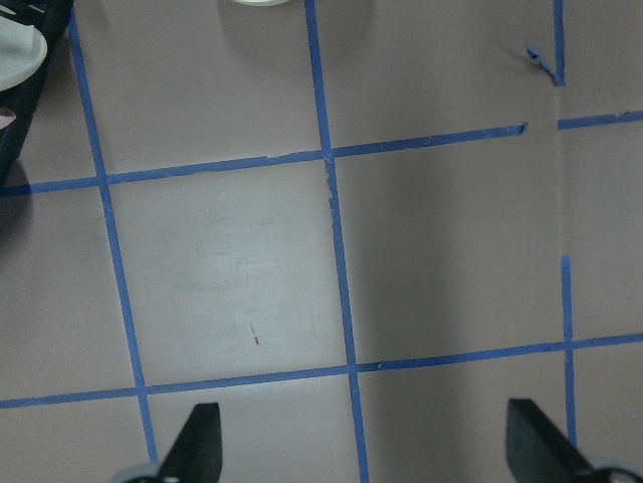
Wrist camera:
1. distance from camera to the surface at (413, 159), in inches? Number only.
19.1
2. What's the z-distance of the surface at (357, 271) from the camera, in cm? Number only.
50.5
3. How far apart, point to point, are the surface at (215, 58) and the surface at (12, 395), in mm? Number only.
443
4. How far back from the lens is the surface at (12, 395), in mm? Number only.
533
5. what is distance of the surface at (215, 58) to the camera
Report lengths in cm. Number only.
47.1
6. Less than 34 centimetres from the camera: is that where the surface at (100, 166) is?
no
